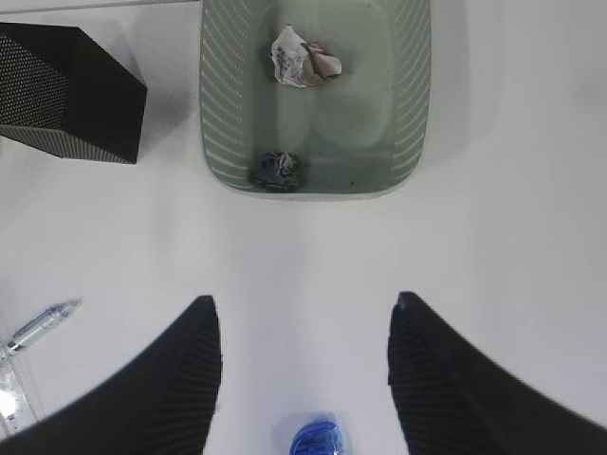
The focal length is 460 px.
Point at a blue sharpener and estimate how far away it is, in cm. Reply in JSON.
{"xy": [315, 441], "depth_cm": 35.6}
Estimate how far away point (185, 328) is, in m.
0.10
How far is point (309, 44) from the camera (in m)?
0.39
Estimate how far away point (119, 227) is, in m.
0.41
